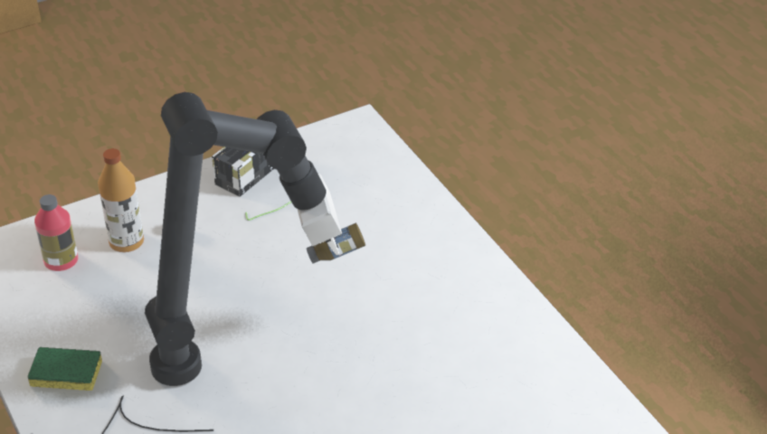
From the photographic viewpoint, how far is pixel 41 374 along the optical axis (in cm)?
229.9

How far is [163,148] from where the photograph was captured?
4157mm

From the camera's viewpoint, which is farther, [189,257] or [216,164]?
[216,164]

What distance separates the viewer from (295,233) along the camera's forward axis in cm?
260.0

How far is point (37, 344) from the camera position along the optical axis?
2387mm

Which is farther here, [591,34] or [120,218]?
[591,34]

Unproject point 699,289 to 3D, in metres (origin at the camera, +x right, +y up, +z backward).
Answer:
(0.855, -0.197, -3.698)

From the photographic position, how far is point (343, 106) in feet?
14.16

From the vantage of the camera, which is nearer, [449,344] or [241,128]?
[241,128]

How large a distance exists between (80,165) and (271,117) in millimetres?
2095

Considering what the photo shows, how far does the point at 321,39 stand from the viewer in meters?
4.59

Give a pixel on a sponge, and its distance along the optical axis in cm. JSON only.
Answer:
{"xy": [65, 368], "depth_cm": 231.0}

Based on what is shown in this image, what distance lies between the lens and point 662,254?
3.80m

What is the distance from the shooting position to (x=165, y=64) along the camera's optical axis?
448.7cm

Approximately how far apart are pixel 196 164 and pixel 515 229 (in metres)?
1.95

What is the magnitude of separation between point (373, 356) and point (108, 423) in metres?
0.46

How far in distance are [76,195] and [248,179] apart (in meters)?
1.46

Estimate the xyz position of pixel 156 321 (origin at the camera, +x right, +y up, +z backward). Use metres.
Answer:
(-0.370, -0.171, -2.235)
